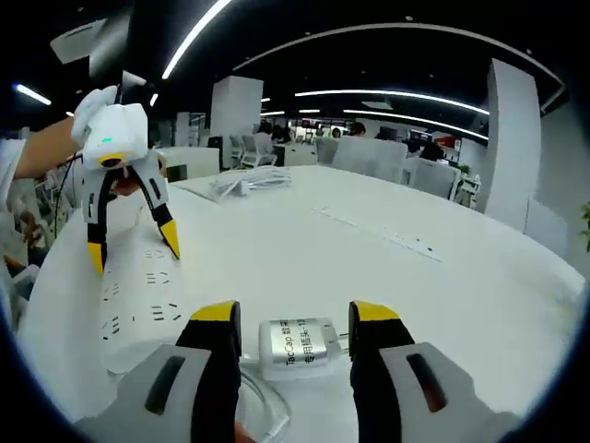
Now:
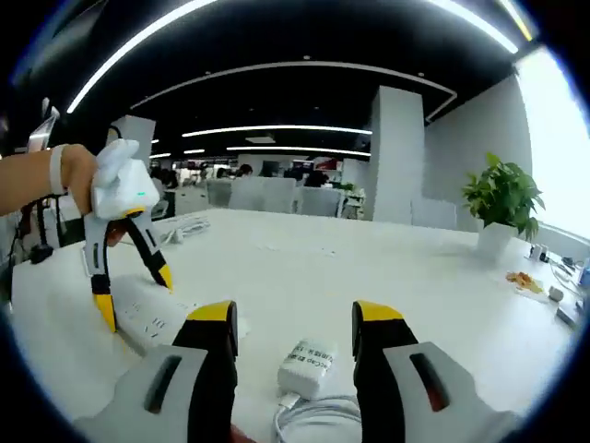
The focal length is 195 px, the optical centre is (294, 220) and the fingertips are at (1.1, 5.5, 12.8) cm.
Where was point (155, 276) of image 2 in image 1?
[160, 232]
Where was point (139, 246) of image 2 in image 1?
[146, 197]
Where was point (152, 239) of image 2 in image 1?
[157, 190]
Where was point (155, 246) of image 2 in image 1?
[159, 199]
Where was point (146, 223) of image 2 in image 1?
[151, 173]
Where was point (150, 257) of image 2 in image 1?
[154, 211]
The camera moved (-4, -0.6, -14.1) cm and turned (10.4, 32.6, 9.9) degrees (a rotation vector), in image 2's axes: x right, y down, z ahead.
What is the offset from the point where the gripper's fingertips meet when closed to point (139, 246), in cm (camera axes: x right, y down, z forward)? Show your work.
Same point in image 1: (146, 197)
Lens distortion: too large to triangulate
Depth: about 19.5 cm
Right of the camera: about -20.3 cm
Down from the camera: about 3.5 cm
Offset = (right, down, depth) - fingertips = (-20.3, 3.5, 19.5) - (1.1, 5.5, 12.8) = (-21.4, -2.0, 6.7) cm
Would the fingertips close on that exact spot? no
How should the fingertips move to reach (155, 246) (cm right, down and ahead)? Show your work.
Same point in image 1: (159, 199)
Lens distortion: large, but it mostly cancels out here
With the camera's turn undone = (159, 199) rotated by (-10.4, -32.6, -9.9) degrees = (-177, 301)
Disparity in x = -177 - 155 = -332 px
Pixels from centre = -177 - 294 = -471 px
Depth = (focal length * move right - pixels from centre * move ahead) / disparity = (195 * (-4) - (-471) * (-14.1)) / (-332) = (-780 - 6641.1) / (-332) = -7421.1 / (-332) = 22.4 cm
Right of the camera: about -19.8 cm
Down from the camera: about 3.8 cm
Offset = (right, down, depth) - fingertips = (-19.8, 3.8, 22.4) - (1.1, 5.5, 12.8) = (-20.9, -1.7, 9.6) cm
Would the fingertips close on that exact spot? no
